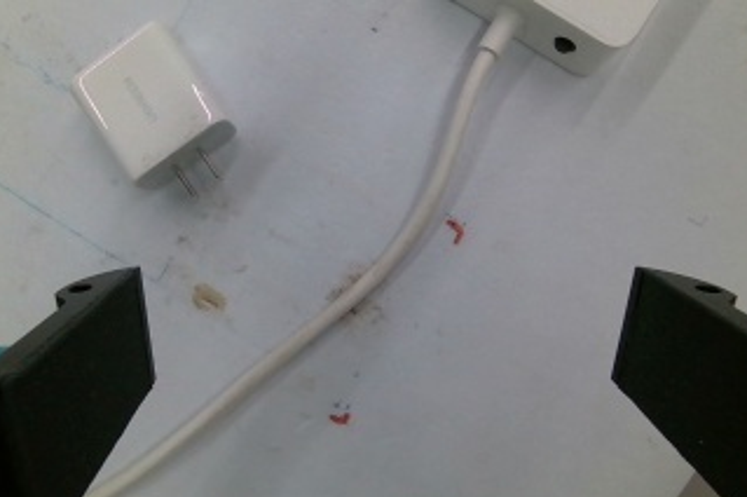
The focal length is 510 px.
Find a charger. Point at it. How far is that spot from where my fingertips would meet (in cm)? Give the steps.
Where the fingertips would meet: pixel (380, 315), depth ≈ 11.4 cm
Charger: pixel (153, 118), depth ≈ 19.7 cm
Ahead = object depth - fingertip depth = 19.7 - 11.4 = 8.3 cm
Right of the fingertips ≈ -8.1 cm
Down from the fingertips ≈ -7.1 cm
Distance = √(ahead² + right² + down²) = √(8.3² + (-8.1)² + (-7.1)²) = 13.6 cm
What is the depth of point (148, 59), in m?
0.20
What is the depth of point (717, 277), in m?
0.22
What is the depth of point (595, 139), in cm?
21.6
